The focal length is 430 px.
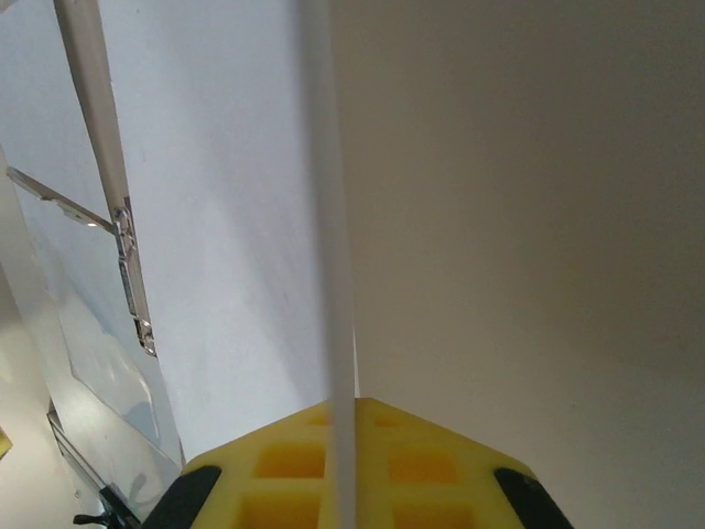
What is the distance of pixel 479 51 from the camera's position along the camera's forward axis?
0.088 meters

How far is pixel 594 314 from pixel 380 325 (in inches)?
2.34

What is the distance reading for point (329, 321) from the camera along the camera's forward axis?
0.485 feet

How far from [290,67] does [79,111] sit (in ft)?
0.546

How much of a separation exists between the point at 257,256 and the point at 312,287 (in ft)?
0.093

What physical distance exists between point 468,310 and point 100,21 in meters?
0.195

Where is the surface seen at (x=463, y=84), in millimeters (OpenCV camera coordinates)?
(24, -39, 93)

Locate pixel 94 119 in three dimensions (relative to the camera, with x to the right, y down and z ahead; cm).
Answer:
(-13.2, -7.5, 22.1)

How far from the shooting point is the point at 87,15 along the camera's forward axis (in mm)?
192

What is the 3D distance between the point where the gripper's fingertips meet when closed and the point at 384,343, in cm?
4.1

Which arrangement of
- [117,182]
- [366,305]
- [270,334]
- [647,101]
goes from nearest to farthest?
[647,101] < [366,305] < [270,334] < [117,182]

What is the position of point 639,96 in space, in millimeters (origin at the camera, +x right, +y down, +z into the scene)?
(50, -29, 73)

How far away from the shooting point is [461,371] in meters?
0.117

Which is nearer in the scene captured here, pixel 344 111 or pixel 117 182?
pixel 344 111

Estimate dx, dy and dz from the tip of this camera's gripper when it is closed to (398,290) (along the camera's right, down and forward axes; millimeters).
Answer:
(12, -26, 28)

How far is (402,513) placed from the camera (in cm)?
5.8

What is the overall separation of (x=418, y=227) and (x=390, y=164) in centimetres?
1.8

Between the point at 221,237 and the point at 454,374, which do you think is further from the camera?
the point at 221,237

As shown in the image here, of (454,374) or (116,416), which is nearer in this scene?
(454,374)

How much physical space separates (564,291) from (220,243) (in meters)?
0.130

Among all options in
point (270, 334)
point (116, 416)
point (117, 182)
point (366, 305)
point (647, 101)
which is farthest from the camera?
point (116, 416)

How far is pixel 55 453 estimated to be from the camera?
682mm

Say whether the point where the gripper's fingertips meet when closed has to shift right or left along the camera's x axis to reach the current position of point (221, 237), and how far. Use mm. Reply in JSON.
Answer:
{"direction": "left", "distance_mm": 53}

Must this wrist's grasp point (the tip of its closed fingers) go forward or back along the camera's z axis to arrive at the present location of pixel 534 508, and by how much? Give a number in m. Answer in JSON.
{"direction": "back", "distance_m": 0.039}

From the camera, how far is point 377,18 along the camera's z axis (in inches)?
3.97

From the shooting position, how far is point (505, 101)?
0.289ft

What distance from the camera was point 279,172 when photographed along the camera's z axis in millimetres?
141
